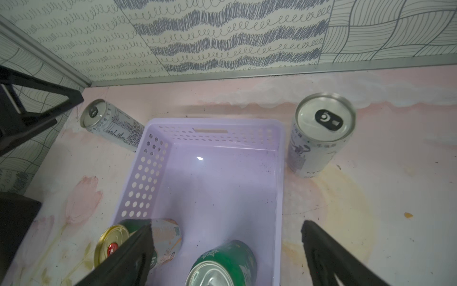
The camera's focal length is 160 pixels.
With x increasing to the right across the image, is the x-coordinate of the slim can at [103, 119] greater than that of the green can at [226, 266]?
(A) yes
(B) no
B
If this camera image were flipped horizontally twice, which side of the slim can at [103, 119] would the green can at [226, 266] be on: left or right?
(A) right
(B) left
A
